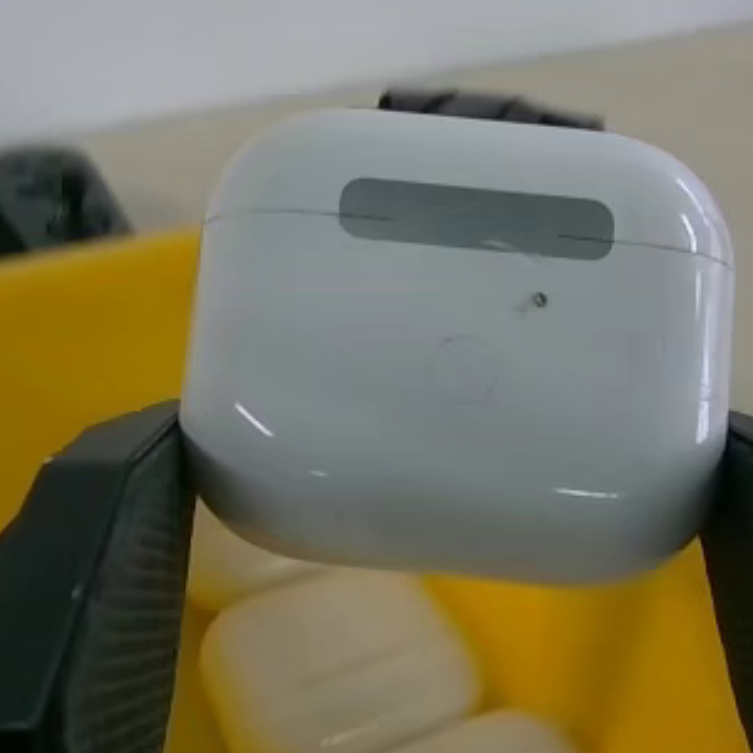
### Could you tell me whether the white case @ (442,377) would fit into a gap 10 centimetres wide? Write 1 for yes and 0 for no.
1

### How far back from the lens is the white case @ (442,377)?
9.0 centimetres

